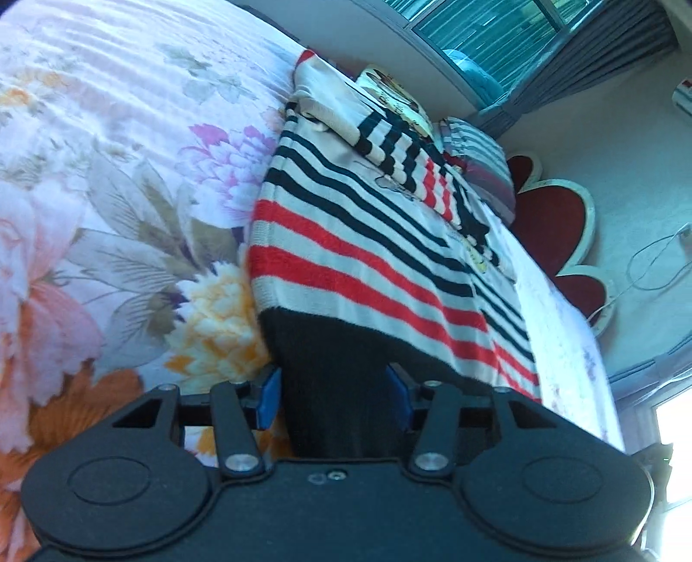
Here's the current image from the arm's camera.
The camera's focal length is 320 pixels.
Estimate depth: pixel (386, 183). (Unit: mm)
337 mm
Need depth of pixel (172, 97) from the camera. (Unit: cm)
18.4 cm
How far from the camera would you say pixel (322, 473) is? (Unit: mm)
60 mm
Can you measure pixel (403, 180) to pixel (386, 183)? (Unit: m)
0.036 m
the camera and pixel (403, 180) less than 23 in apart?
yep
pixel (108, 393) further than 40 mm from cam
yep
